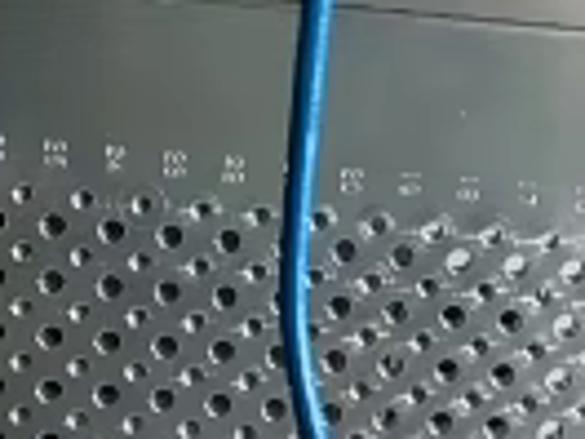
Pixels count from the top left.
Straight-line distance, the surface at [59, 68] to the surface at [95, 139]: 2.5 cm.
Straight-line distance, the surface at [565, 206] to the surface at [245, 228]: 10.9 cm.
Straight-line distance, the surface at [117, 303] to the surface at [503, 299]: 13.4 cm.
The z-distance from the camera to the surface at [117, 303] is 46.5 cm.
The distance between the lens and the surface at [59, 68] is 44.9 cm.
